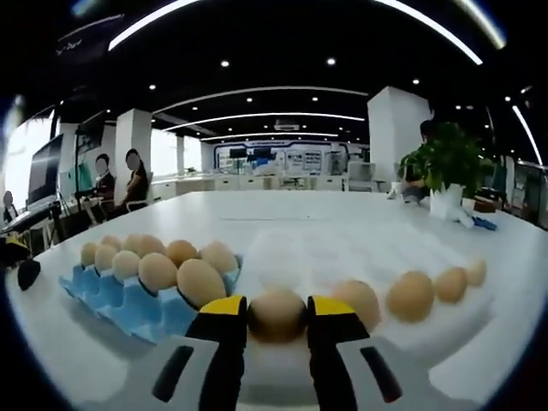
Which is further off, the spot at pixel (x=193, y=86) or the spot at pixel (x=398, y=217)?
spot at pixel (x=193, y=86)
In this picture, how far from the camera is the spot at pixel (x=394, y=122) in metres? Digits only.
2.47
how much farther is the spot at pixel (x=392, y=170) compared to the spot at pixel (x=393, y=315)
Give it in metres. Digits only.
2.65
For my depth test, please say which of the spot at pixel (x=142, y=137) and the spot at pixel (x=263, y=171) is the farther object.
spot at pixel (x=142, y=137)
